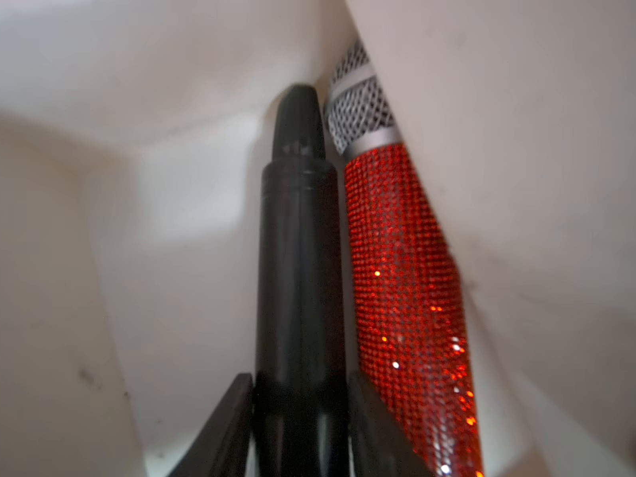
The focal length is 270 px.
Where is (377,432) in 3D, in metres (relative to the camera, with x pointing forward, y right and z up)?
(0.069, 0.014, -0.045)

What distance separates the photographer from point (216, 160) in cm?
12.3

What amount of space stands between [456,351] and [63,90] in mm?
145

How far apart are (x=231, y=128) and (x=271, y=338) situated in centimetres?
9.2

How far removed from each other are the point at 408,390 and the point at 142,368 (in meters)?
0.107

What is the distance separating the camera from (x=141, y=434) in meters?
0.108

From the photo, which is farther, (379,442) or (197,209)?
(197,209)

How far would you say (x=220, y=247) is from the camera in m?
0.121

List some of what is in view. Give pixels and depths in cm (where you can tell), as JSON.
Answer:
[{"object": "black microphone", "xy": [298, 247]}, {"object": "red glittery microphone", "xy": [404, 269], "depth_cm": 9.0}]

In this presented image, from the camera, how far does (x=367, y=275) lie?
96 mm

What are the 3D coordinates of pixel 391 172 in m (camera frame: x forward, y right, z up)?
(0.094, 0.025, 0.021)

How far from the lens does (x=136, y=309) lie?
0.372 ft

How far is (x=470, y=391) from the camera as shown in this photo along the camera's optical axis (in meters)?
0.090

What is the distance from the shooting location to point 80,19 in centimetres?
6.4

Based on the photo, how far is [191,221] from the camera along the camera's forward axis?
11.9 centimetres

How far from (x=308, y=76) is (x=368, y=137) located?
0.139 feet

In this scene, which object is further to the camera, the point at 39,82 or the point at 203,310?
the point at 203,310

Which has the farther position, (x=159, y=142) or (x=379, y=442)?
(x=159, y=142)
